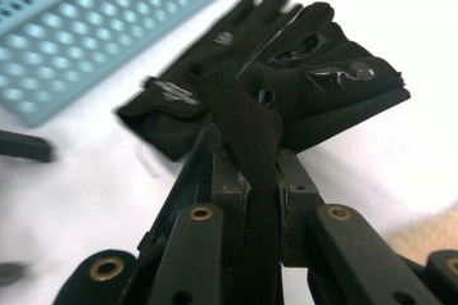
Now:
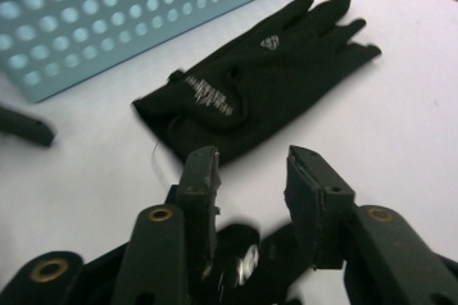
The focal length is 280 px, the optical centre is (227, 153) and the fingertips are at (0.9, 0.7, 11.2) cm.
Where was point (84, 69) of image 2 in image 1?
[69, 91]
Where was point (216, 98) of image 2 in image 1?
[182, 93]
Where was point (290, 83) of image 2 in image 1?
[244, 71]
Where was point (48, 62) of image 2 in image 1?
[38, 90]
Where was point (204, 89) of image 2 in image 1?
[172, 87]
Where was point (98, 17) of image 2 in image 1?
[74, 45]
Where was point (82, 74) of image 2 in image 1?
[69, 96]
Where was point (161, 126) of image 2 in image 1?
[139, 125]
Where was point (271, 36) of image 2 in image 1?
[222, 33]
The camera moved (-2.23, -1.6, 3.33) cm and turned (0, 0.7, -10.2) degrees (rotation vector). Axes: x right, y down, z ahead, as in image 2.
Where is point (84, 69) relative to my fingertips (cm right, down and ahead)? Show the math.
Same point in image 1: (69, 91)
Lens distortion: small
Corrected for the turn = (69, 91) rotated by (0, -0.7, 10.2) degrees = (78, 63)
Parallax in x = 78 - 84 = -6 px, too small to triangulate
Depth ≈ 22.4 cm
Right of the camera ≈ -11.6 cm
Down from the camera ≈ -6.8 cm
From the fingertips = (right, down, depth) - fingertips = (-11.6, -6.8, 22.4) - (0.9, 0.7, 11.2) = (-12.5, -7.5, 11.2) cm
Would closing now pinch that exact spot? no
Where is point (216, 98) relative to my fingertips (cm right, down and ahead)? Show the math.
Same point in image 1: (182, 93)
Lens distortion: small
Corrected for the turn = (182, 93) rotated by (0, -0.7, 10.2) degrees = (190, 86)
Parallax in x = 190 - 216 = -26 px
Pixels from centre = 190 - 227 = -37 px
Depth = (focal length * move right - pixels from centre * move ahead) / parallax = (280 * (-2.23) - (-37) * 3.33) / (-26) = (-624.4 - (-123.21)) / (-26) = -501.19 / (-26) = 19.3 cm
Right of the camera = (x - centre x) * depth / focal length = (216 - 227) * 19.3 / 280 = -0.8 cm
Down from the camera = (y - centre y) * depth / focal length = (98 - 153) * 19.3 / 280 = -3.8 cm
From the fingertips = (right, down, depth) - fingertips = (-0.8, -3.8, 19.3) - (0.9, 0.7, 11.2) = (-1.7, -4.5, 8.1) cm
Would closing now pinch that exact spot? no
